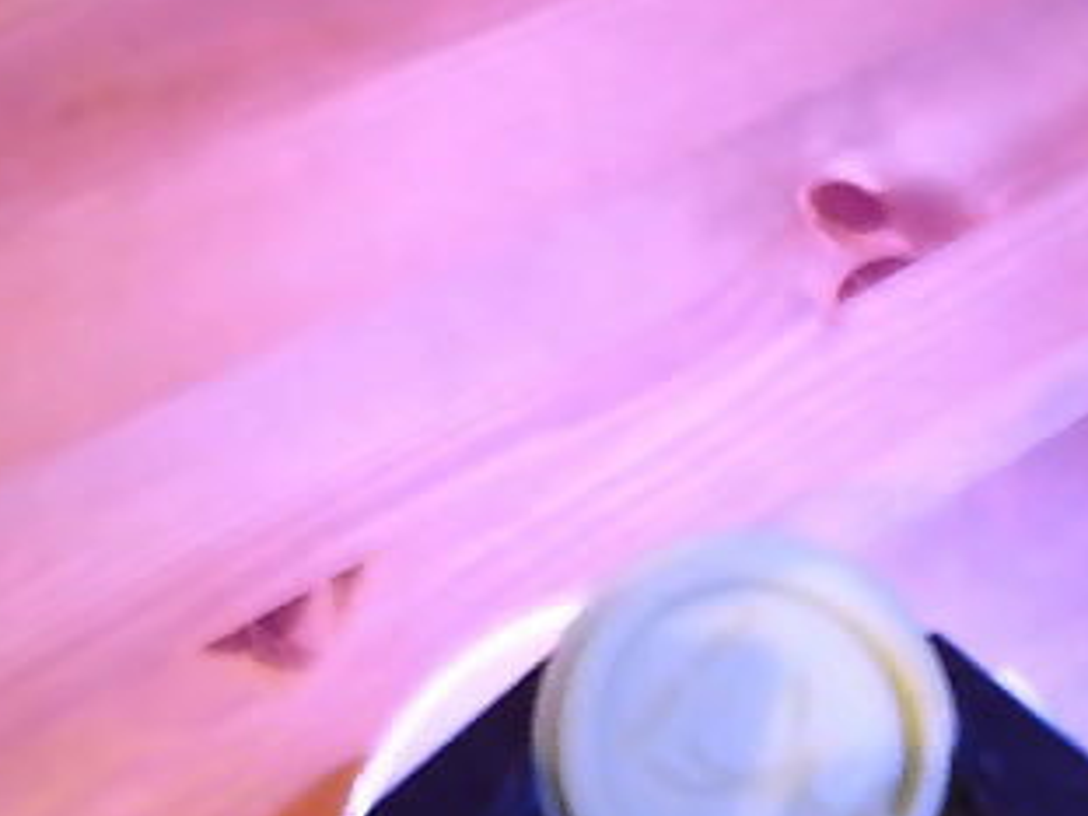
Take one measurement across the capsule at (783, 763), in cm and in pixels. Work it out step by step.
Actual span ≈ 2.7 cm
Opposite edges: (537, 763), (949, 763)
Span in pixels = 949 − 537 = 412 px
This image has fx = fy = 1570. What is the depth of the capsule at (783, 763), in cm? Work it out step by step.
Depth = focal length × actual span ÷ span in pixels = 1570 × 2.7 ÷ 412 = 10.3 cm
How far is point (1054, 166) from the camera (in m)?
0.351
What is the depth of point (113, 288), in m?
0.310
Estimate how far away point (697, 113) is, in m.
0.345
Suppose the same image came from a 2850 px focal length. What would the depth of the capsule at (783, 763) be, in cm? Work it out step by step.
Depth = focal length × actual span ÷ span in pixels = 2850 × 2.7 ÷ 412 = 18.7 cm
